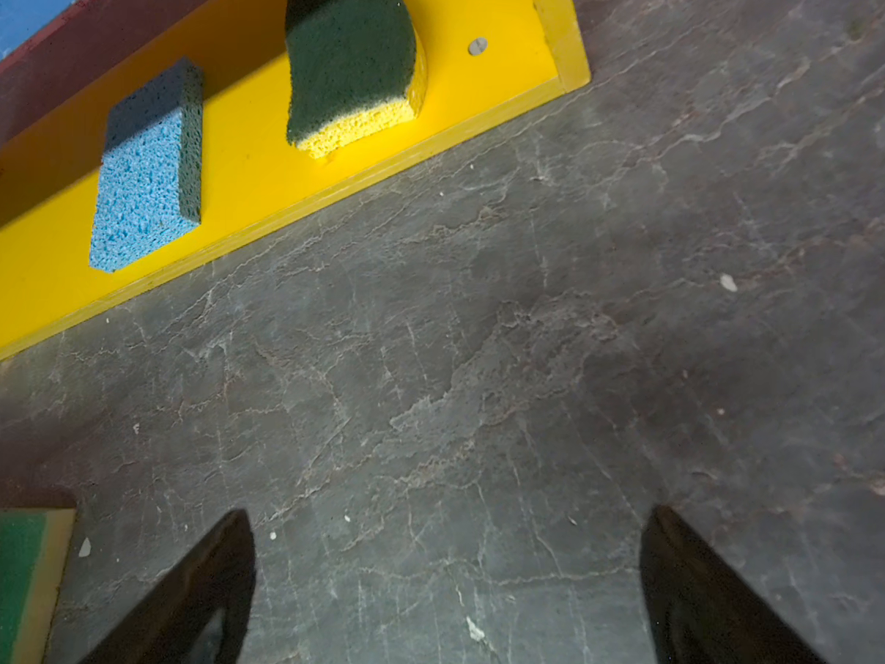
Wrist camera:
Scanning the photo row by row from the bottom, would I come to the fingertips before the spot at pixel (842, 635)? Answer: no
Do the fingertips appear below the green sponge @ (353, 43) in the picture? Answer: yes
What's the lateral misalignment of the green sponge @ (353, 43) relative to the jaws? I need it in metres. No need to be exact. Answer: 0.04 m to the left
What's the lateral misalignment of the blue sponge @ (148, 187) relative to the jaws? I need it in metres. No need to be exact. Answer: 0.18 m to the left
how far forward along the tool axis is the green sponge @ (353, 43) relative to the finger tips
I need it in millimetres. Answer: ~190 mm
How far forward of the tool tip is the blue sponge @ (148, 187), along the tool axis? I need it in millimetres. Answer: ~217 mm
